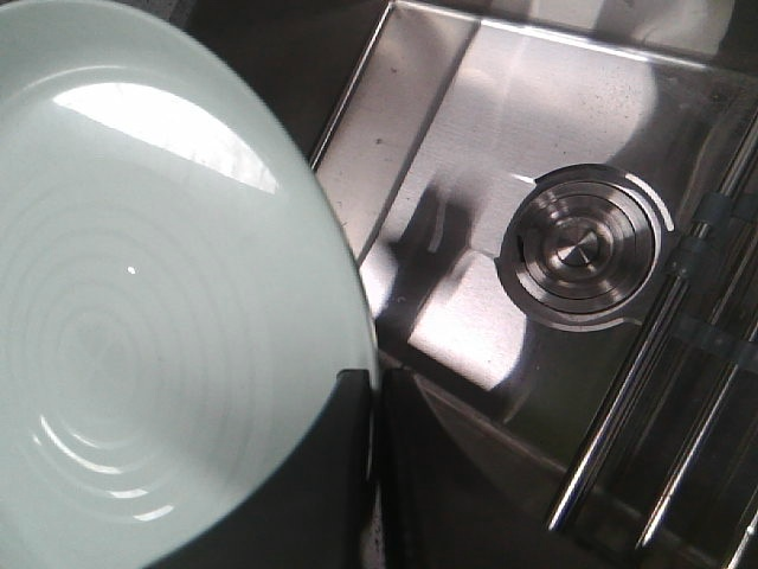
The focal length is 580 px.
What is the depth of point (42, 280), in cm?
17.3
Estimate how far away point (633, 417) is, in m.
0.410
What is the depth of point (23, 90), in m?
0.164
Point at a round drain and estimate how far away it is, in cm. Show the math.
Pixel: (580, 249)
Edge pixels: (532, 316), (629, 176)
Size in the image = sqrt((629 - 532)^2 + (316 - 176)^2) = 170 px
Actual size: about 13.0 cm
Depth = focal length * actual size / size in the image = 580 * 13.0 / 170 = 44.4 cm
